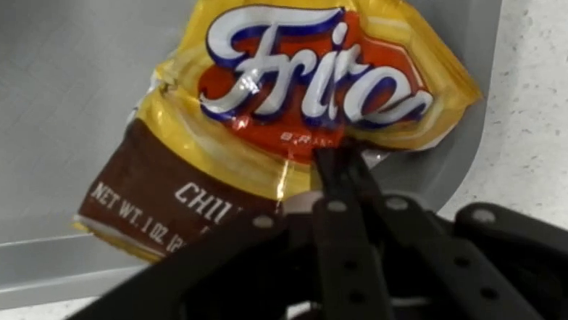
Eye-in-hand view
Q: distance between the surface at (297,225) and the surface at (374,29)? 6.5 cm
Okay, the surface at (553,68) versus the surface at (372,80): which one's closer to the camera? the surface at (372,80)
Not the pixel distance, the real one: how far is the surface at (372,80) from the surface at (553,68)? 11.6 cm
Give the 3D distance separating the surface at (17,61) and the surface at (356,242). 14.0 cm
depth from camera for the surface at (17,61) 17.8 cm
